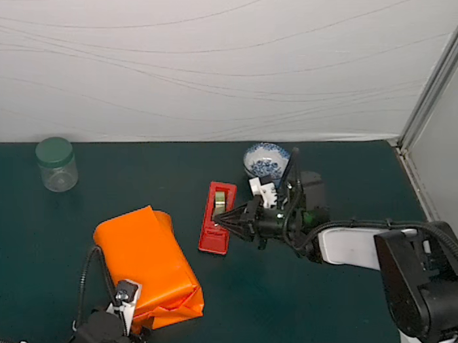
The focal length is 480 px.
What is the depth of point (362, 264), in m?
0.67
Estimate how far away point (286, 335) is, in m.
0.92
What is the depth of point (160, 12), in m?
0.99
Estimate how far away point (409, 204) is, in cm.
114.1
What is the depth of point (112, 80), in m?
1.14
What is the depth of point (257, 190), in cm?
97.3
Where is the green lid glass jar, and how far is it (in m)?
(56, 156), 1.077 m
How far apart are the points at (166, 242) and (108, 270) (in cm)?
12.8
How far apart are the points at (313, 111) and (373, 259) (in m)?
0.69
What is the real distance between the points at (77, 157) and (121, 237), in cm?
25.7
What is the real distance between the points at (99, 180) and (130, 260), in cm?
27.2
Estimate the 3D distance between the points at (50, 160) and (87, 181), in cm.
11.5
